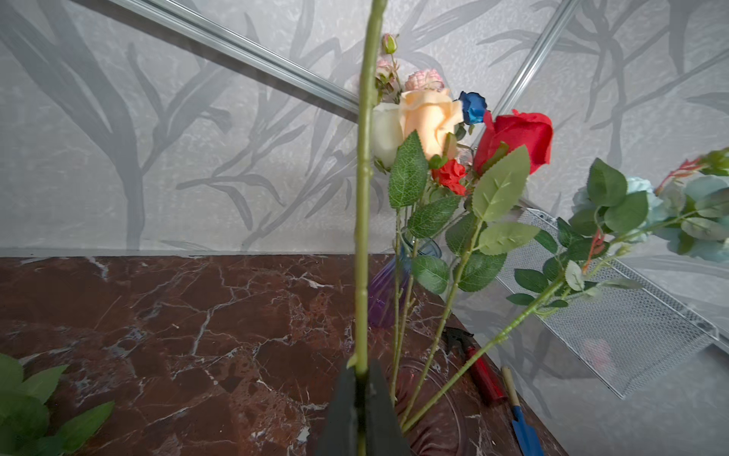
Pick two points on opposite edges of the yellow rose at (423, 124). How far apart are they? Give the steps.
Actual size ≈ 4.4 cm
Edge pixels: (402, 127), (462, 121)
Apparent size = √((462 - 402)² + (127 - 121)²) = 60 px
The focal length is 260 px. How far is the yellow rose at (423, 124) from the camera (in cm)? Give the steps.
Distance = focal length · actual size / apparent size = 260 · 4.4 / 60 = 19.1 cm
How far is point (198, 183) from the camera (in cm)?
49.5
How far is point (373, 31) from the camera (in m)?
0.071
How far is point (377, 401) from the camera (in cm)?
7.1
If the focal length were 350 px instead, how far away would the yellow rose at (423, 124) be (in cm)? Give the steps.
Distance = focal length · actual size / apparent size = 350 · 4.4 / 60 = 25.7 cm
